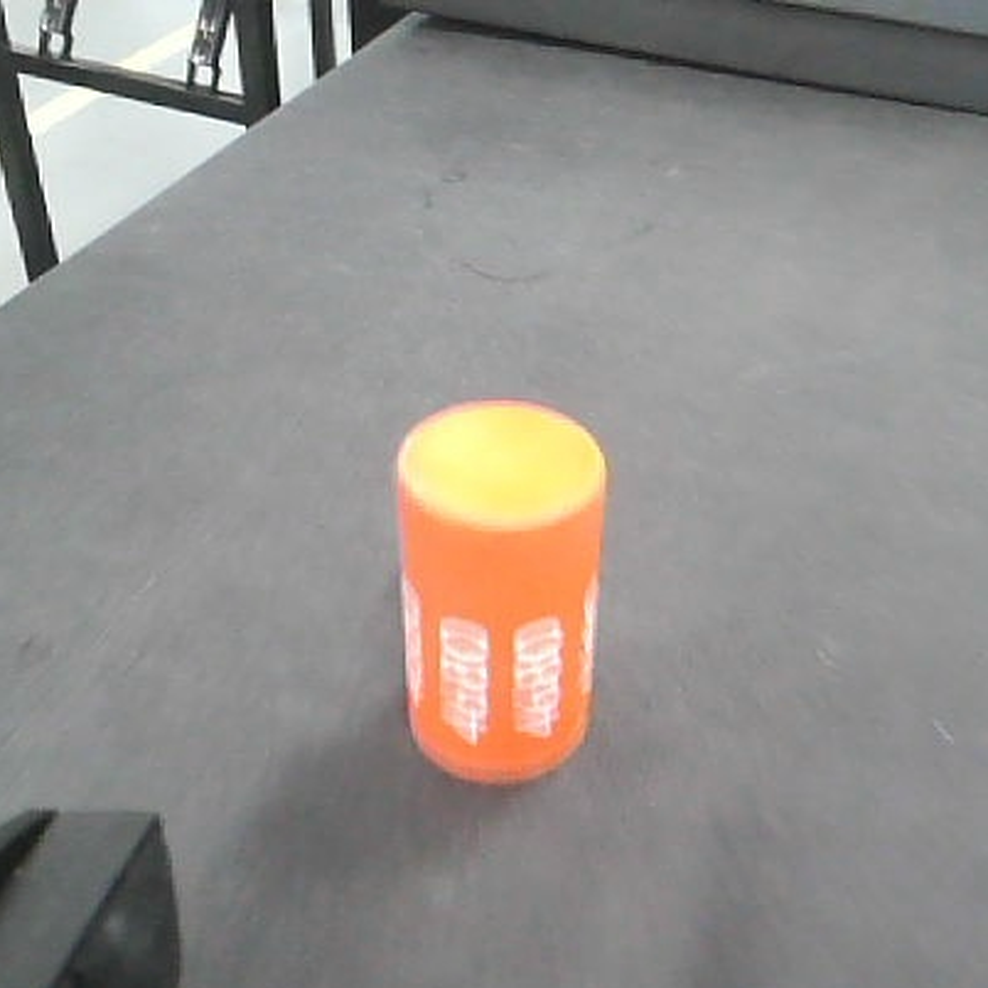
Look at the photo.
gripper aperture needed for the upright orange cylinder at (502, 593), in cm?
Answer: around 4.4 centimeters
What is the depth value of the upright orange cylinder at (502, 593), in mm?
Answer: around 255 millimeters
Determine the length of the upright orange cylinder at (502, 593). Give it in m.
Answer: around 0.091 meters
